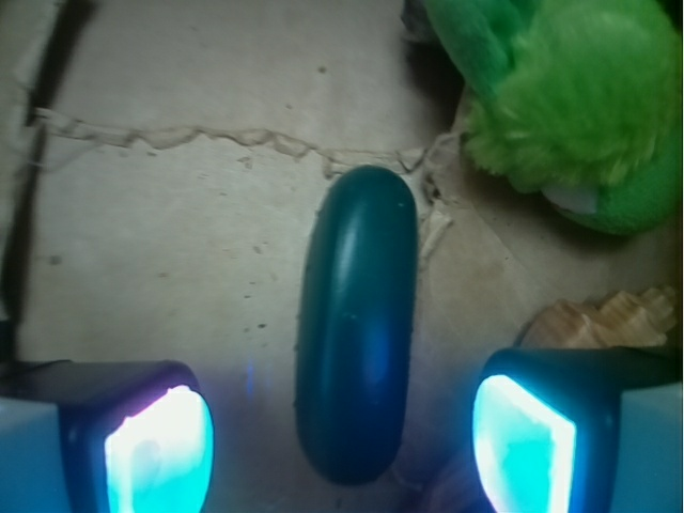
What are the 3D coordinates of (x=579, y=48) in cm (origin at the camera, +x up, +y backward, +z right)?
(3.5, -5.2, 4.1)

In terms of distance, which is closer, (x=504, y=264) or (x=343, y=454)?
(x=343, y=454)

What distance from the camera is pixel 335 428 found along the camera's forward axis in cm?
7.2

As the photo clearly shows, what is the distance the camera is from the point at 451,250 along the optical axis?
0.302 feet

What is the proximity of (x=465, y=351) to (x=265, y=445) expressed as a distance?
2.26 inches

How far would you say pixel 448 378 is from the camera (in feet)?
0.295

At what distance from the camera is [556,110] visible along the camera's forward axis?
0.188ft

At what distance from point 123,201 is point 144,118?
0.023m

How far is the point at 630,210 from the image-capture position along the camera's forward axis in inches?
2.73

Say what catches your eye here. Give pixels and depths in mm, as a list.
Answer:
- orange-tan shell (604, 319): 75 mm
- fuzzy lime-green toy (566, 100): 56 mm
- plastic pickle (356, 326): 71 mm

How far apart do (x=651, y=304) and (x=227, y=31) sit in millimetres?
126

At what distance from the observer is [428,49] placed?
0.315 ft

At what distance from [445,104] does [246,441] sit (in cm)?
10.5

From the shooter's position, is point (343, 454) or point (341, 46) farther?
point (341, 46)

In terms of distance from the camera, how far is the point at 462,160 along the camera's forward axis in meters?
0.083

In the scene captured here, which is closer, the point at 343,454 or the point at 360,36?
the point at 343,454

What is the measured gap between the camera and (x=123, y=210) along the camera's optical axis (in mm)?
90

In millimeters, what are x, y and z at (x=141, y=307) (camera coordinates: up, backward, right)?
(-12, -90, -47)
